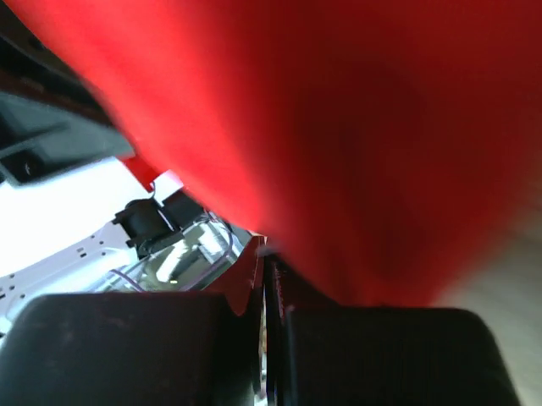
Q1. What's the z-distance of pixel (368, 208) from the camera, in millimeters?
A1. Its depth is about 107 millimeters.

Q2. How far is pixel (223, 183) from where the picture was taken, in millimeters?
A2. 140 millimeters from the camera.

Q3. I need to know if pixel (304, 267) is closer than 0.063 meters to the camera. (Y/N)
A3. N

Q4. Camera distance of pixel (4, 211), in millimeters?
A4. Maybe 719 millimeters.

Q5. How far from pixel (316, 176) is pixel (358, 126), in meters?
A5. Around 0.024 meters.

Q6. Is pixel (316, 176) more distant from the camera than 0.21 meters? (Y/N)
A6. N

